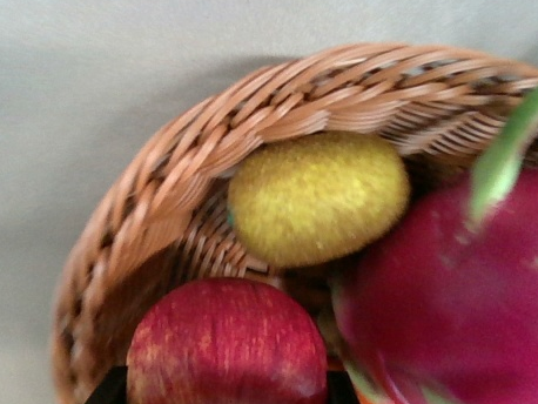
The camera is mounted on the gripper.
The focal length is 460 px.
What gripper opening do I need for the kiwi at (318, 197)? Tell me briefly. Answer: About 4.4cm, judging by the image.
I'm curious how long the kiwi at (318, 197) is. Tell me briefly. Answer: About 6.7cm, I think.
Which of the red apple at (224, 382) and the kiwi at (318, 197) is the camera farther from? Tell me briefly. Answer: The kiwi sits farther back.
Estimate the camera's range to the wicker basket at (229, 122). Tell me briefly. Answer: Estimated at 14.0cm.
